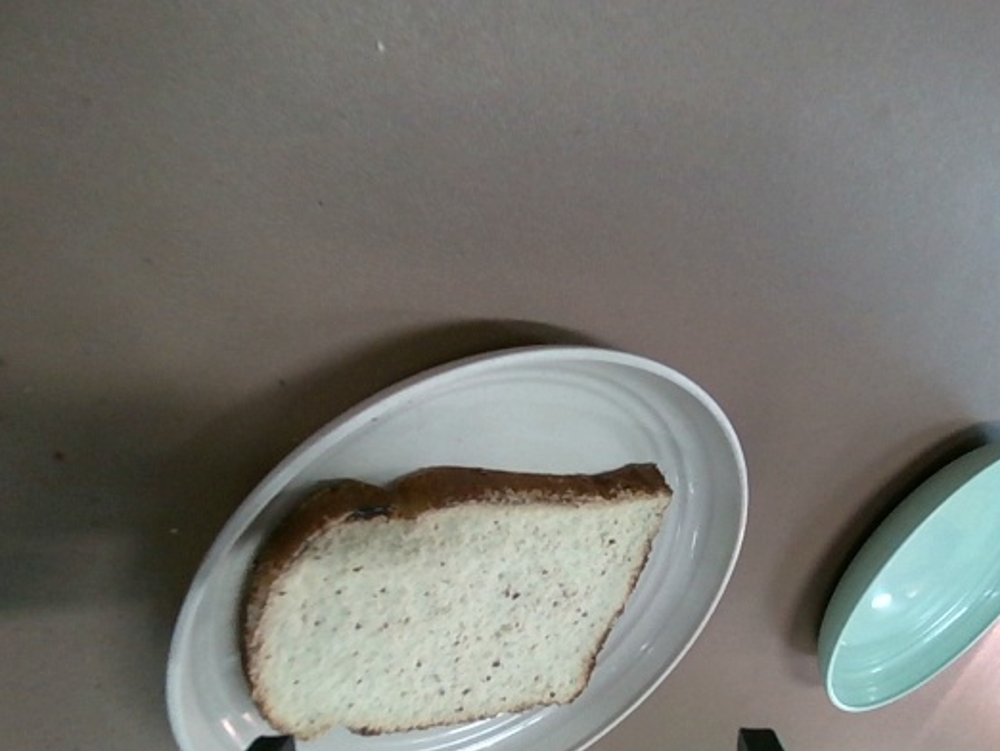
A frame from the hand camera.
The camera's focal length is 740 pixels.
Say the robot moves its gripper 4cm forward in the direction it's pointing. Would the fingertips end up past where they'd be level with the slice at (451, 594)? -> No
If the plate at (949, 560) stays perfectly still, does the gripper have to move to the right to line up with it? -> Yes
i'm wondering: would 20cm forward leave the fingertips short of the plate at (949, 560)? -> Yes
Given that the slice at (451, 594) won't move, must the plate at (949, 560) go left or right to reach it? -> Left
